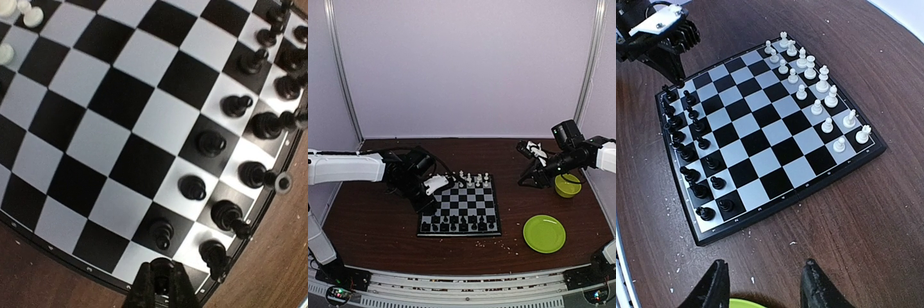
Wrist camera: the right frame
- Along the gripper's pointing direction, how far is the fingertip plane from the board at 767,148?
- 20.4 centimetres along the approach axis.
